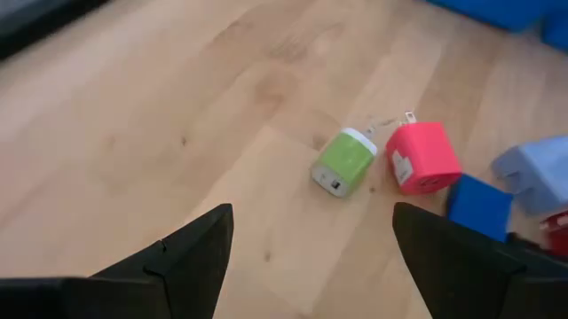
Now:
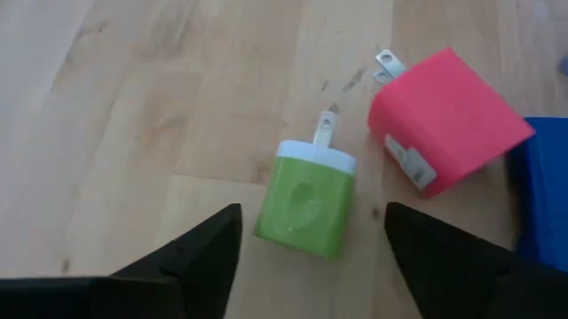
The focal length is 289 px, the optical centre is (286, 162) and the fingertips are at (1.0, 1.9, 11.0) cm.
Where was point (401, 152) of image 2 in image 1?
[399, 161]
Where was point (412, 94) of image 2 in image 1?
[415, 133]
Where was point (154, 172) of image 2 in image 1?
[254, 119]
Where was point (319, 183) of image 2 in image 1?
[357, 152]
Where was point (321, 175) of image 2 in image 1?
[360, 149]
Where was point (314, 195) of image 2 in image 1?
[353, 155]
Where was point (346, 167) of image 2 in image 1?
[373, 151]
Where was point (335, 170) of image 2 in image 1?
[367, 150]
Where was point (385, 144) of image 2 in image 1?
[392, 158]
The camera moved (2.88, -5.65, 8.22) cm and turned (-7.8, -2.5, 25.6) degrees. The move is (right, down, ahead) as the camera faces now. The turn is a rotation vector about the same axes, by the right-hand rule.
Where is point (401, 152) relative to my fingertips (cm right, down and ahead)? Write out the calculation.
In image 1: (399, 161)
Lens distortion: small
Corrected for the turn = (399, 161) rotated by (7.8, 2.5, -25.6) degrees = (395, 68)
Parallax in y = 68 - 152 = -84 px
Pixels from centre = 68 - 162 = -94 px
Depth = (focal length * move down - pixels from centre * move ahead) / parallax = (289 * (-5.65) - (-94) * 8.22) / (-84) = (-1632.85 - (-772.68)) / (-84) = -860.17 / (-84) = 10.2 cm
Right of the camera = (x - centre x) * depth / focal length = (401 - 286) * 10.2 / 289 = 4.1 cm
Down from the camera = (y - centre y) * depth / focal length = (152 - 162) * 10.2 / 289 = -0.4 cm
Offset = (right, down, depth) - fingertips = (4.1, -0.4, 10.2) - (1.0, 1.9, 11.0) = (3.1, -2.3, -0.8) cm
Between the fingers? no
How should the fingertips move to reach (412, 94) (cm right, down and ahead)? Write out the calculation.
In image 1: (415, 133)
Lens distortion: small
Corrected for the turn = (415, 133) rotated by (7.8, 2.5, -25.6) degrees = (399, 33)
Parallax in y = 33 - 94 = -61 px
Pixels from centre = 33 - 162 = -129 px
Depth = (focal length * move down - pixels from centre * move ahead) / parallax = (289 * (-5.65) - (-129) * 8.22) / (-61) = (-1632.85 - (-1060.38)) / (-61) = -572.47 / (-61) = 9.4 cm
Right of the camera = (x - centre x) * depth / focal length = (412 - 286) * 9.4 / 289 = 4.1 cm
Down from the camera = (y - centre y) * depth / focal length = (94 - 162) * 9.4 / 289 = -2.2 cm
Offset = (right, down, depth) - fingertips = (4.1, -2.2, 9.4) - (1.0, 1.9, 11.0) = (3.1, -4.1, -1.6) cm
Between the fingers? no
